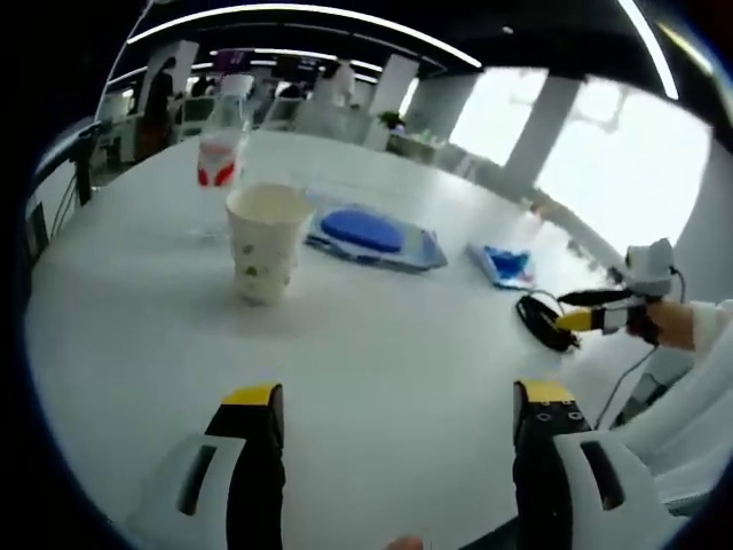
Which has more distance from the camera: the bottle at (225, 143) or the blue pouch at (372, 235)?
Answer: The blue pouch.
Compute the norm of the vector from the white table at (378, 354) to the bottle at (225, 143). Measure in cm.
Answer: 23.8 cm.
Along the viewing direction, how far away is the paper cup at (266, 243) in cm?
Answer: 14.7 cm.
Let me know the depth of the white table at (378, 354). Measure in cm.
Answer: 19.1 cm.
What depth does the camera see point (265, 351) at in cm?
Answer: 15.6 cm.
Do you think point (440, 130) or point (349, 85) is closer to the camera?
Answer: Point (349, 85).
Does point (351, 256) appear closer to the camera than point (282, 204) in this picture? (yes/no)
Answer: No.
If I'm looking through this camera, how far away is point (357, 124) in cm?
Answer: 113.4 cm.
